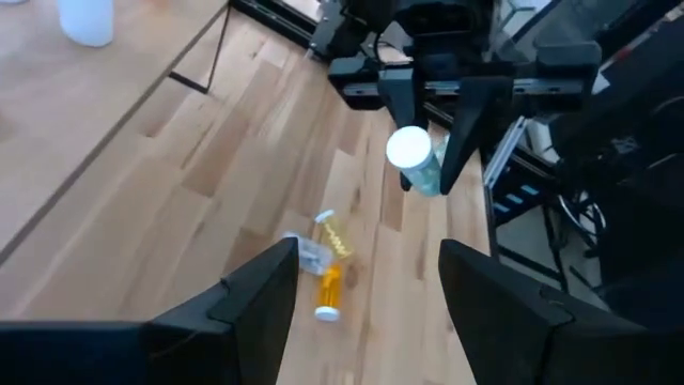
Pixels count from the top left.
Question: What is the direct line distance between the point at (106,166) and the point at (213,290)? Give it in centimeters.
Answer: About 38.5 cm.

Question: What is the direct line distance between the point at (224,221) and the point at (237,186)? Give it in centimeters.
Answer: About 5.3 cm.

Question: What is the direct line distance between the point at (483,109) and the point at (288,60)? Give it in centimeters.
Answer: About 44.3 cm.

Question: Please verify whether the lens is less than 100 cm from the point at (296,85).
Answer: Yes

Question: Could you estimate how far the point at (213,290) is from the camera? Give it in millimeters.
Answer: Depth: 71 mm.

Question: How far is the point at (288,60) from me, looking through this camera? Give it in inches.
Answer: 24.0 in.

